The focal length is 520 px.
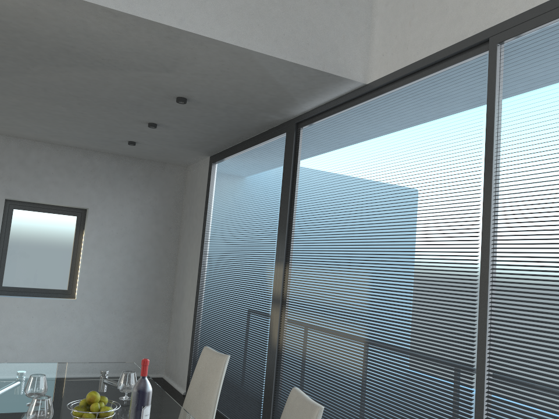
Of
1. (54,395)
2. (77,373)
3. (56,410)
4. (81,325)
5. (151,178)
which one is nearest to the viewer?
(56,410)

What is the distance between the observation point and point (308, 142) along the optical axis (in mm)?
3972

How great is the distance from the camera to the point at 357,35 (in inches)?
132

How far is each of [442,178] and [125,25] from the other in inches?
74.6

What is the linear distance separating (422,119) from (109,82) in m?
2.26

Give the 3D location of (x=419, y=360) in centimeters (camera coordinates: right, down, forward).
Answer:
(71, 77, 262)

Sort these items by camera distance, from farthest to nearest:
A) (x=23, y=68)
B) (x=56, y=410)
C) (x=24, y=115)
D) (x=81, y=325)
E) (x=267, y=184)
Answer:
(x=81, y=325) → (x=24, y=115) → (x=267, y=184) → (x=23, y=68) → (x=56, y=410)

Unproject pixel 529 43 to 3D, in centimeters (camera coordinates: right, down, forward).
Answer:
(111, -74, 229)

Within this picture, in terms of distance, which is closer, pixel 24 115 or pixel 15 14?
pixel 15 14

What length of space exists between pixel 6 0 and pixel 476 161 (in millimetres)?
2509

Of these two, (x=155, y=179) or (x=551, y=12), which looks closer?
(x=551, y=12)

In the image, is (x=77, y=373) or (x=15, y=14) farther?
(x=77, y=373)

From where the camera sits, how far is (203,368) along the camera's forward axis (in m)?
2.95

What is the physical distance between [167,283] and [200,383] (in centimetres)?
382

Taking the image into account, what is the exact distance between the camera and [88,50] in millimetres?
3200

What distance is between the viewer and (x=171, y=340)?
21.1 feet

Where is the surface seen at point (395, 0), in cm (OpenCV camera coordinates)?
(72, -130, 320)

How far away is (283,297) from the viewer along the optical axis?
13.3 ft

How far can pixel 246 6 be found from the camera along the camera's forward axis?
300cm

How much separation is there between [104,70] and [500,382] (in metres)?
3.03

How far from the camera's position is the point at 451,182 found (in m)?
2.63

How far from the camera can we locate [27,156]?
5.95 metres

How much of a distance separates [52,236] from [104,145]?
132 centimetres
